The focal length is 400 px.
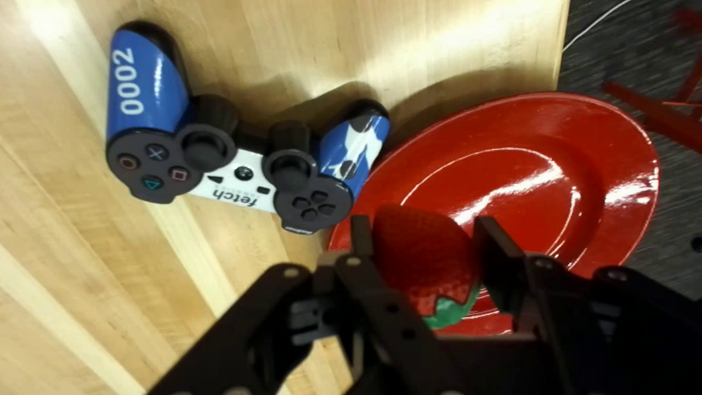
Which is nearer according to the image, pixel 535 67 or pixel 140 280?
pixel 535 67

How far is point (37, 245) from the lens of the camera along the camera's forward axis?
287mm

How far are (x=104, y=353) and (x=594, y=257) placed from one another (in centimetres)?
44.2

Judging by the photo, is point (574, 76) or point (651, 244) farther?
point (651, 244)

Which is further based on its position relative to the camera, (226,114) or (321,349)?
(321,349)

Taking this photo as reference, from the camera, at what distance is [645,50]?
1.323m

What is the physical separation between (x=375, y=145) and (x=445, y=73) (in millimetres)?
65

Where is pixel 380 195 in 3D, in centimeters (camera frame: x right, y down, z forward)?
(2.0, -0.2, 26.9)

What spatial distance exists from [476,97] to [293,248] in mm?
173

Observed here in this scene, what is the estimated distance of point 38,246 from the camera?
0.943ft

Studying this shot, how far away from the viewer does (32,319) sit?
331 mm

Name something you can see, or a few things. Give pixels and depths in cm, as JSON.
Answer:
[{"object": "glossy red plate", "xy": [620, 126], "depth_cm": 26.3}, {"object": "red toy strawberry", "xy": [419, 254], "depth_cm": 14.4}]

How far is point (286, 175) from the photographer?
0.690ft

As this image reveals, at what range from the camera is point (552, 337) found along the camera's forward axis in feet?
0.281

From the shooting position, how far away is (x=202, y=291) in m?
0.334

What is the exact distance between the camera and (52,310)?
328mm

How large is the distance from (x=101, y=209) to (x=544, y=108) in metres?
0.299

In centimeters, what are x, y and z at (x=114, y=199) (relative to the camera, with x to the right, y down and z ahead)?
(-16.0, 0.1, 27.2)
